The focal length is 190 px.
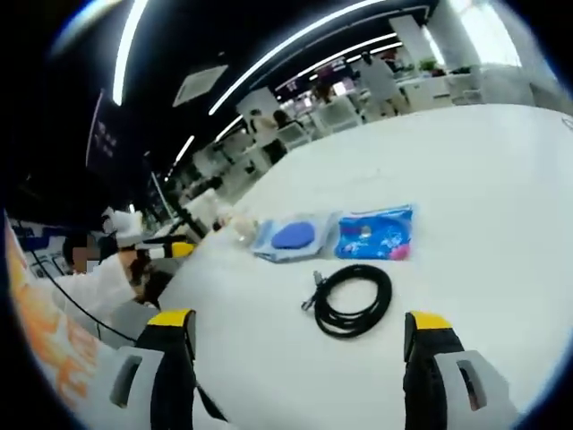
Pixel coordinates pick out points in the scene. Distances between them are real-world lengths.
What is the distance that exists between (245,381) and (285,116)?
3.035m

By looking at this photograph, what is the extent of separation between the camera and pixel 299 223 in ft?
1.395

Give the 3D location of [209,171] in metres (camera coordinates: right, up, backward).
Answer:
(-2.446, 1.478, -4.783)

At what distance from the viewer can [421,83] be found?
5.684 feet

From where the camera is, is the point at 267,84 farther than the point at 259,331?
Yes

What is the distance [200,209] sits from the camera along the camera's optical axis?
6.566 feet

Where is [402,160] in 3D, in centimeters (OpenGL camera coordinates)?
(27.8, 16.6, -42.0)

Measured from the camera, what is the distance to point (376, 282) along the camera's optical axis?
226mm

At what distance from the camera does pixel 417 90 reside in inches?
72.15

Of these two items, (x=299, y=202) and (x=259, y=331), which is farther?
(x=299, y=202)

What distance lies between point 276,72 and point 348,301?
17.418 feet

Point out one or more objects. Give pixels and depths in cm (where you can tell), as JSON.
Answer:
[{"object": "cable", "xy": [353, 301]}, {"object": "blue packet", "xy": [375, 235], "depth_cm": 28.4}, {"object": "blue-disc bag", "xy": [291, 236], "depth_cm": 40.3}]

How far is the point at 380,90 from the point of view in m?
1.912

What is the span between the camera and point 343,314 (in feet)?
0.689

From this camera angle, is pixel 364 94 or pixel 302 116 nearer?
pixel 364 94

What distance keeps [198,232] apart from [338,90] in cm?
321.5

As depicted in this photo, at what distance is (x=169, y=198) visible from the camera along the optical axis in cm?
74.7

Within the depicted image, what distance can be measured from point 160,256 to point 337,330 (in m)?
0.366
